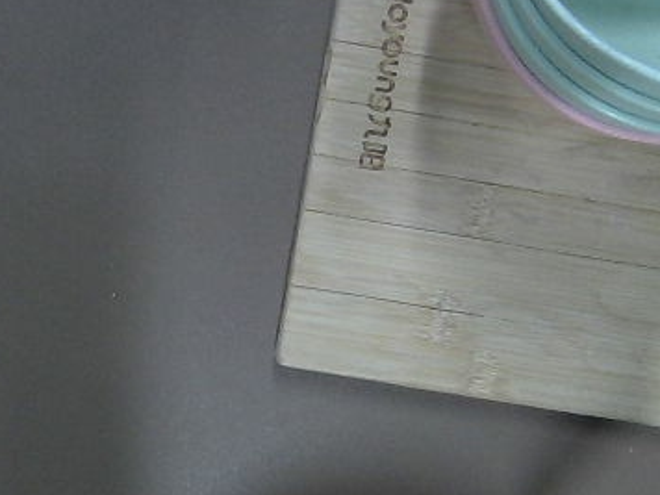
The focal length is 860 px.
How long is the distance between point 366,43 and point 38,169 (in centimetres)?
14.2

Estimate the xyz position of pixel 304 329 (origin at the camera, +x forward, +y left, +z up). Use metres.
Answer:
(0.346, 0.010, -0.033)

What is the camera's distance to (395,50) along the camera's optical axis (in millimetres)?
343

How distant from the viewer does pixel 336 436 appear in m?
0.363

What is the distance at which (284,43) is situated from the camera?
0.353m

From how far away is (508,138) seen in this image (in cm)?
35.0

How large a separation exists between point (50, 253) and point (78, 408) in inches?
2.62

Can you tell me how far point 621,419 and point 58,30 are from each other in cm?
28.0

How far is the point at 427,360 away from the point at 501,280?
0.144 ft

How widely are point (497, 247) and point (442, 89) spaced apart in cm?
6.7

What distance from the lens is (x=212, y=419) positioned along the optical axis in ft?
1.172

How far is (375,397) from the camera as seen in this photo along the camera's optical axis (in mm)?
364

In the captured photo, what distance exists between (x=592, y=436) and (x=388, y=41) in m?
0.187

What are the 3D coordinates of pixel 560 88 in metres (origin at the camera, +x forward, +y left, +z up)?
(0.274, -0.071, 0.049)

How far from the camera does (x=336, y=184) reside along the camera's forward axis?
0.344m

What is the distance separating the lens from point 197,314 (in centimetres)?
35.4

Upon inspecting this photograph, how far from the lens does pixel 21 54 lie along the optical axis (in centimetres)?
34.2

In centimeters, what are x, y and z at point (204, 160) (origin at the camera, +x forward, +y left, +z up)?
(35.1, 5.2, 3.6)
